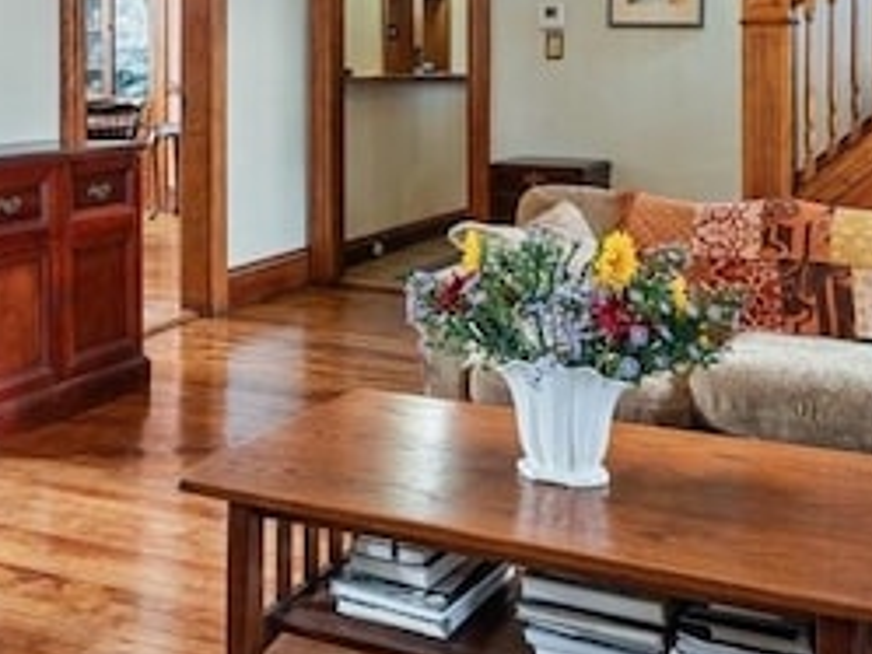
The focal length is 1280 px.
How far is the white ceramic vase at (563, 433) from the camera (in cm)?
230.7
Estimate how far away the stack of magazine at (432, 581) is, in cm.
240.0
